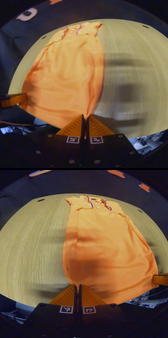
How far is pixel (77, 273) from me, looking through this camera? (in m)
0.152
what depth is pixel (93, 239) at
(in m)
0.188
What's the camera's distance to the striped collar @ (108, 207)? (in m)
0.293
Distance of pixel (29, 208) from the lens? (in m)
0.275
